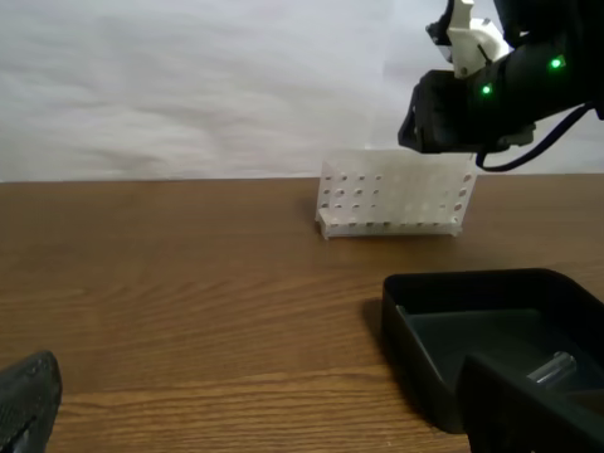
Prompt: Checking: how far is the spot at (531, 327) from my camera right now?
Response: 0.400 meters

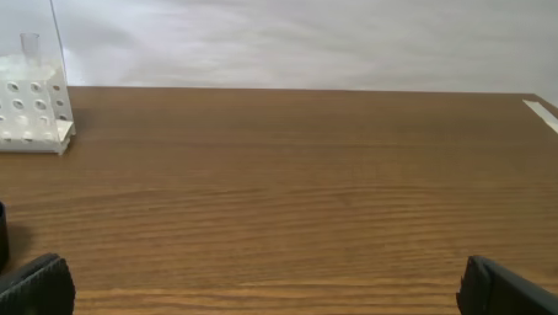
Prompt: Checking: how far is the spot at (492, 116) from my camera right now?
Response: 0.619 meters

